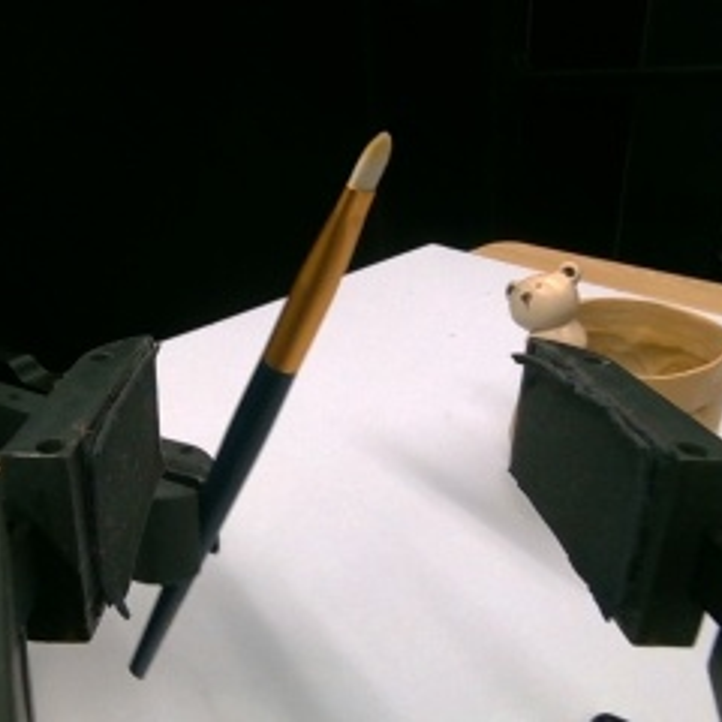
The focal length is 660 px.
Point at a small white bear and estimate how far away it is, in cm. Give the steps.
Position in the image: (543, 296)
Opposite edges: (510, 309), (579, 303)
Span in the image = sqrt((579 - 510)**2 + (309 - 303)**2) = 69 px
Physical span ~ 2.7 cm
Distance from the camera = focal length * physical span / span in the image = 660 * 2.7 / 69 = 25.8 cm
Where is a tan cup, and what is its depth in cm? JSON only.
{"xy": [669, 344], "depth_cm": 28.6}
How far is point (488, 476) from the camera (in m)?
0.321
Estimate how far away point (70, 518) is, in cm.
7.0
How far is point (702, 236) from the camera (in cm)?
140.8
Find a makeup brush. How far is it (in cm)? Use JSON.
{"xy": [329, 257], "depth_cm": 10.8}
